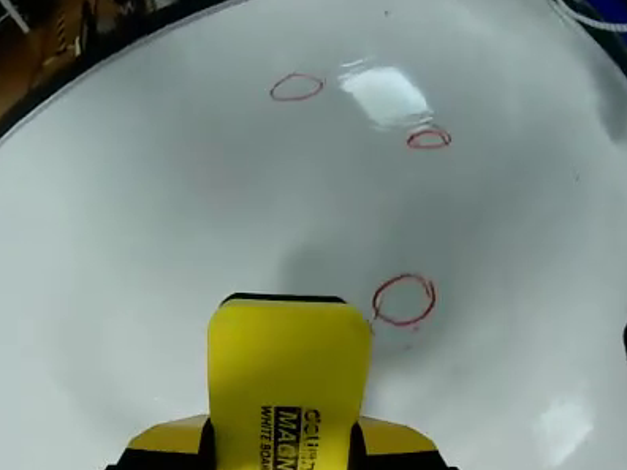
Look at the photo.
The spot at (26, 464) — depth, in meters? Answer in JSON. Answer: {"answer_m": 0.130}
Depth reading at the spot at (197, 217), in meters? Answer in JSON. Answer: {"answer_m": 0.194}
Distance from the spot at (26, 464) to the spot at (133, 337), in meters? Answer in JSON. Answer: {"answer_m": 0.153}
